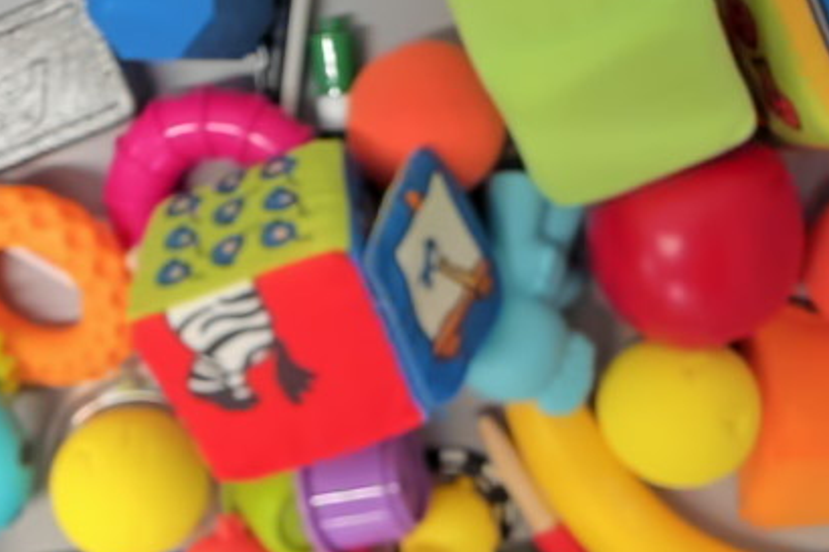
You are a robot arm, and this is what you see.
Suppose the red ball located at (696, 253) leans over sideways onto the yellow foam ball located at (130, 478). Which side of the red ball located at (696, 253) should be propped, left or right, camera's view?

left

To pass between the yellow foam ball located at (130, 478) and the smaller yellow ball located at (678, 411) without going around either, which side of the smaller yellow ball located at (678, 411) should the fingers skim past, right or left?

left

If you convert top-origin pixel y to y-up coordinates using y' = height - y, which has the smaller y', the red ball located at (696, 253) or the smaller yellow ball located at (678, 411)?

the smaller yellow ball

